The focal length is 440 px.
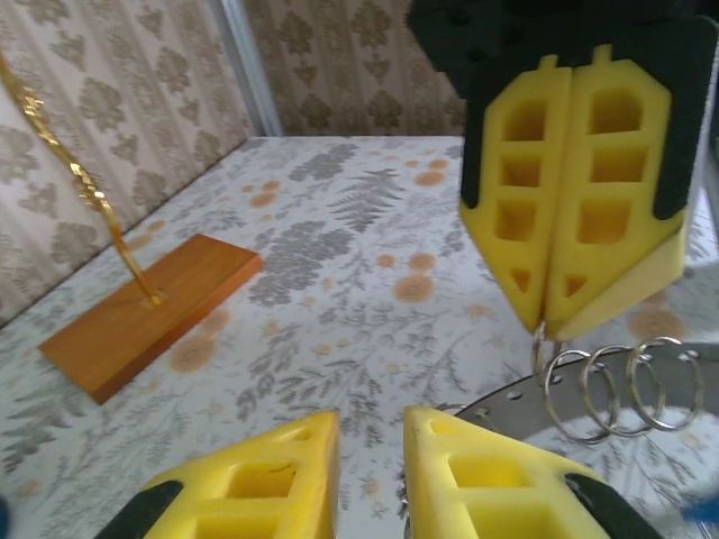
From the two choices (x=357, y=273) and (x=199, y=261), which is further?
(x=199, y=261)

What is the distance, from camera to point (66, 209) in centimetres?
57.0

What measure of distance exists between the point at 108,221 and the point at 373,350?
258 millimetres

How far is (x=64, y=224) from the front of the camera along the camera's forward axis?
56.9cm

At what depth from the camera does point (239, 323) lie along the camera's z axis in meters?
0.434

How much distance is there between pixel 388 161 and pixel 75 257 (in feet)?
1.495

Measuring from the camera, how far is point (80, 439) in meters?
0.361

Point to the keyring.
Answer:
(617, 387)

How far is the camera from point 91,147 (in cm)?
58.9

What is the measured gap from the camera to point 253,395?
362 mm

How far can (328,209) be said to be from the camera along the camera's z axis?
0.576 metres

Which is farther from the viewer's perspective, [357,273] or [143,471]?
[357,273]

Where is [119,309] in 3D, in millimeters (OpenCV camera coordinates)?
(-258, 42, 461)

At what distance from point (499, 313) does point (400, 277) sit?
10.7 centimetres

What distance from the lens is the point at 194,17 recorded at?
71.1cm

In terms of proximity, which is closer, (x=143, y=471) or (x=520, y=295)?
(x=520, y=295)

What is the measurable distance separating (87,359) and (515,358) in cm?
38.6

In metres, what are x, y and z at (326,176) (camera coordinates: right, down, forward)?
(-0.055, -0.139, 0.653)
